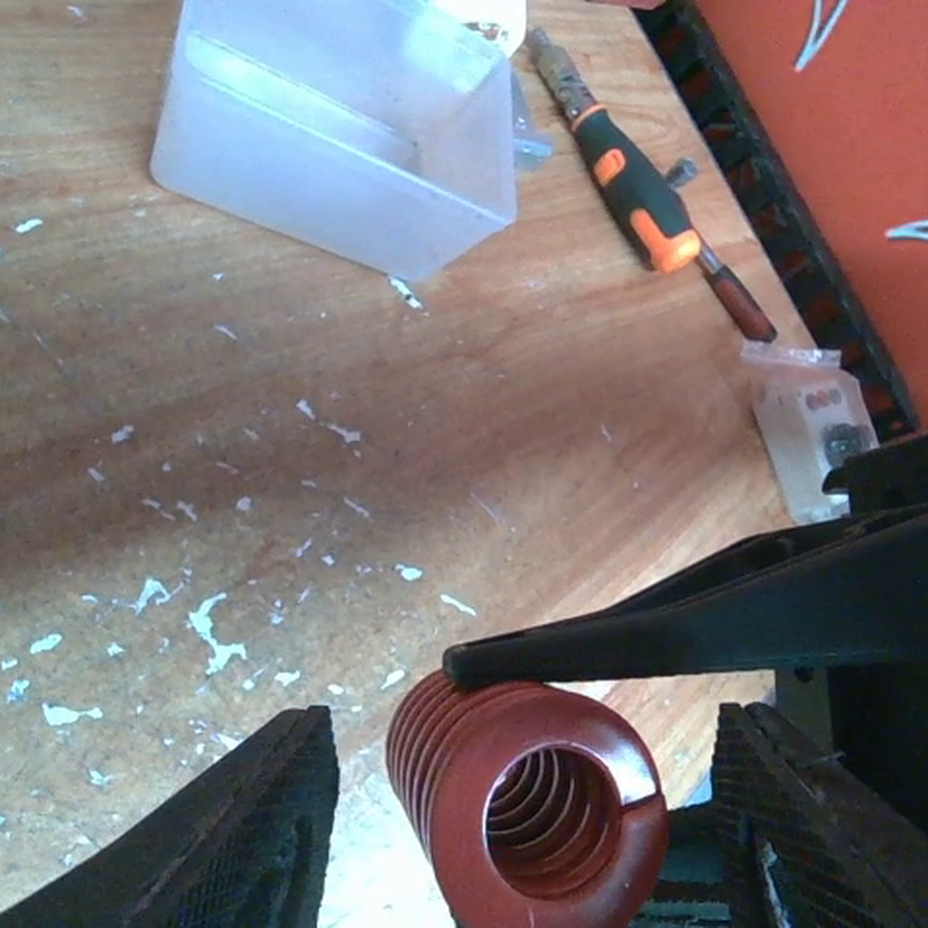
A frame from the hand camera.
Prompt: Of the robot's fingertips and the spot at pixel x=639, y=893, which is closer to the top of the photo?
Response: the robot's fingertips

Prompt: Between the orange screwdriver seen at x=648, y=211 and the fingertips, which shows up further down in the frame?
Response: the fingertips

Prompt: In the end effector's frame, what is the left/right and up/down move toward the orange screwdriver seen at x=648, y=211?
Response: right: 0.079 meters / up: 0.014 meters

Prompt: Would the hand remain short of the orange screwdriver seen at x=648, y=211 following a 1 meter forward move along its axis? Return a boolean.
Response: false

